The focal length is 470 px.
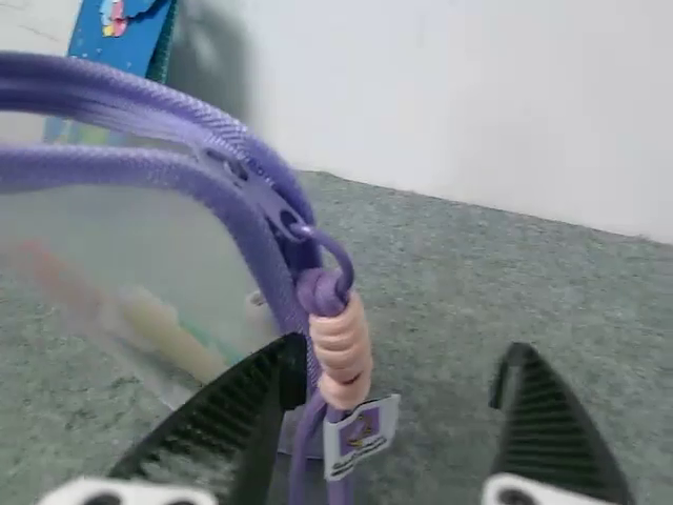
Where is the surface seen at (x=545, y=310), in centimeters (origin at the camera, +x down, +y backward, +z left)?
(4.2, -34.6, -14.4)

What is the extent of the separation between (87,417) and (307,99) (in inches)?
14.41

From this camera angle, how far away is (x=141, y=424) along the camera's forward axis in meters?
0.279

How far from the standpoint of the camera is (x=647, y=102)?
36.9 cm

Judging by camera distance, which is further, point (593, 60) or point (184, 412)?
point (593, 60)

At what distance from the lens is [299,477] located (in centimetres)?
24.6

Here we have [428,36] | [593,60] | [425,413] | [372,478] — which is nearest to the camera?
[372,478]

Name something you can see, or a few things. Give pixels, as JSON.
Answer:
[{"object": "zipper slider", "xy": [279, 217]}]

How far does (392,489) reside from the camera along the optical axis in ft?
0.792

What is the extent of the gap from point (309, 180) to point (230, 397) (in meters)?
0.450

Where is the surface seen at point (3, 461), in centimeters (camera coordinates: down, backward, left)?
(11.6, -26.2, 19.2)

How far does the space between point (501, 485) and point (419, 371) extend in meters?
0.235

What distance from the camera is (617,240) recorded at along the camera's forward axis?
0.416 meters

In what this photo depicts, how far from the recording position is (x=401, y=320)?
343mm

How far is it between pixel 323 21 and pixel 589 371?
0.383 metres

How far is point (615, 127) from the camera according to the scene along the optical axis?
15.30 inches

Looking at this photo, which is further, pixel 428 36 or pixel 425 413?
pixel 428 36

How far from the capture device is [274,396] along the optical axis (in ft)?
0.340
